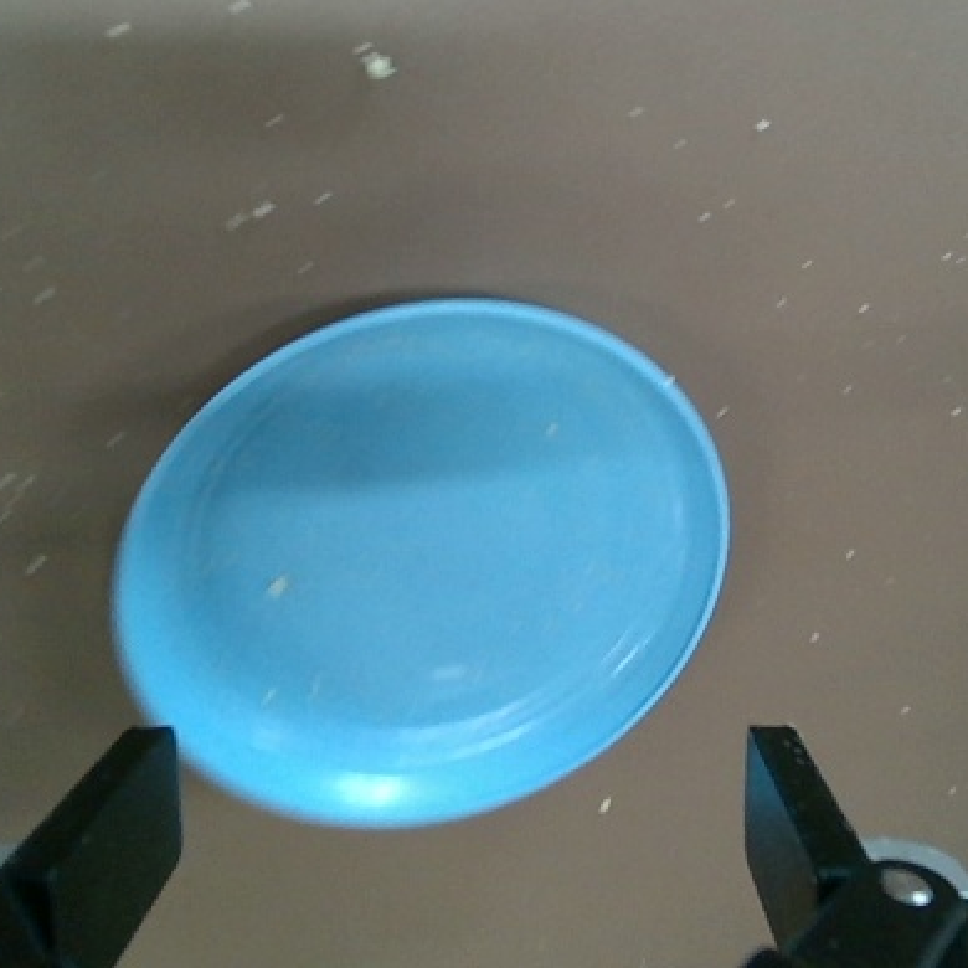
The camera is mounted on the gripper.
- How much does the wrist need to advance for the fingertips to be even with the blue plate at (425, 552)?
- 16.2 centimetres
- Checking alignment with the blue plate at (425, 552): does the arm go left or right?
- Left
